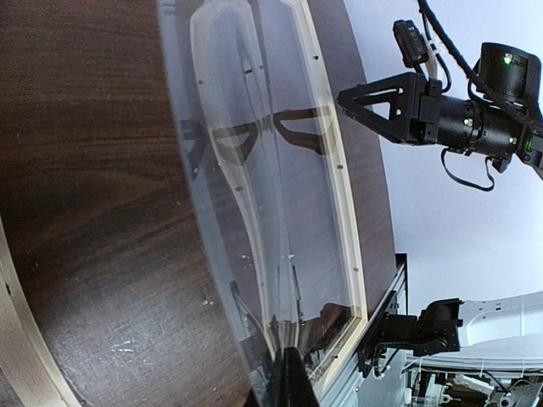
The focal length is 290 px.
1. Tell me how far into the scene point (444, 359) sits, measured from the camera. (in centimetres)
Around 59.2 centimetres.
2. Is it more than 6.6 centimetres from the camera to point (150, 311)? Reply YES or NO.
YES
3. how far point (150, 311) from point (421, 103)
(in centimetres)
I get 27.4 centimetres.
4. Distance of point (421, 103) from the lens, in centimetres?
Around 23.0 centimetres.
